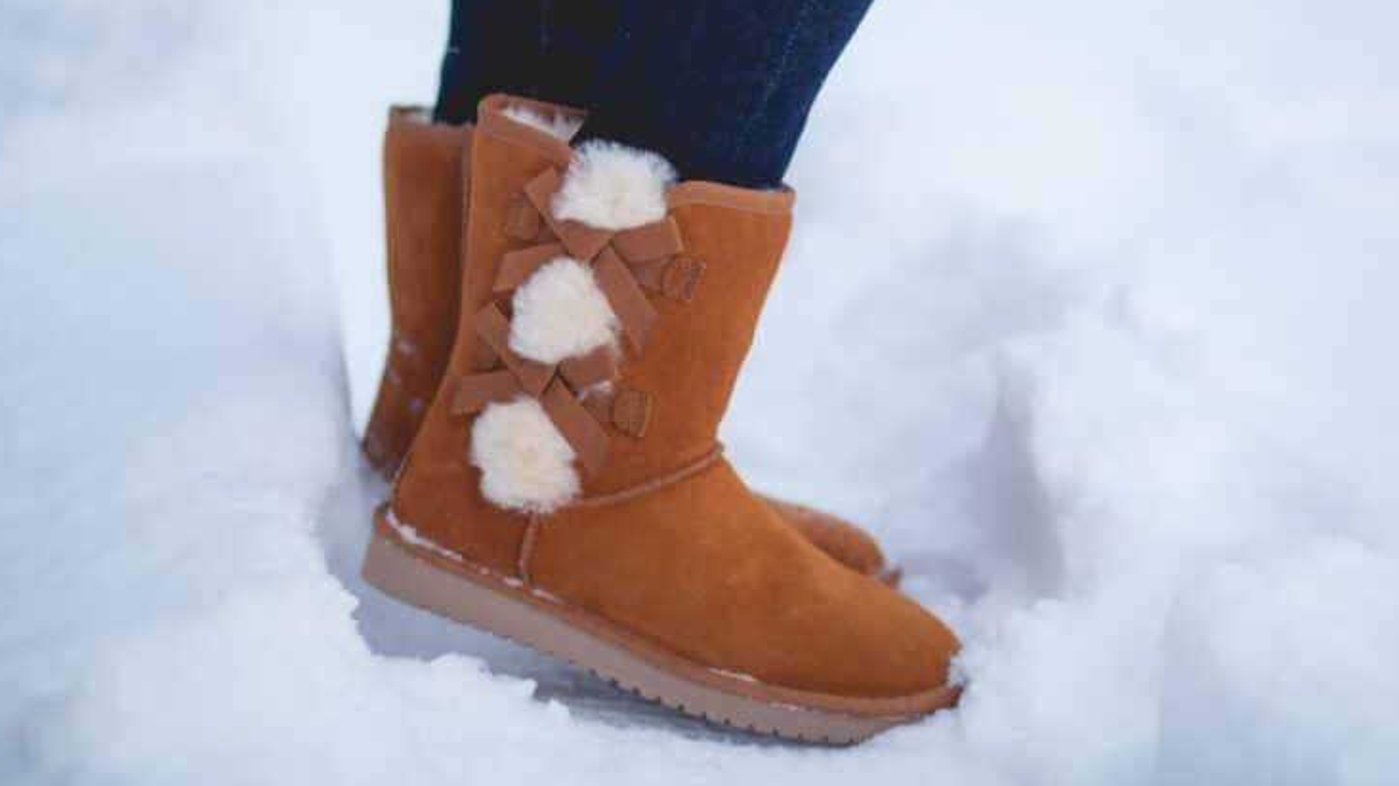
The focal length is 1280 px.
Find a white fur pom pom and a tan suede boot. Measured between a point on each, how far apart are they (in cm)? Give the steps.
White fur pom pom: at (613, 187), depth ≈ 53.0 cm
Tan suede boot: at (634, 456), depth ≈ 56.6 cm
Gap across the image ≈ 11.7 cm
Depth gap = 56.6 - 53.0 = 3.6 cm
Total distance = √(gap across the image² + depth gap²) = √(11.7² + 3.6²) = 12.2 cm
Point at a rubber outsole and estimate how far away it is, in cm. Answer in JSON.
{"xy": [623, 651], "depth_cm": 56.9}
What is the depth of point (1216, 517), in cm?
58.0
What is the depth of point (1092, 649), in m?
0.546
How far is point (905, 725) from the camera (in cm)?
57.2
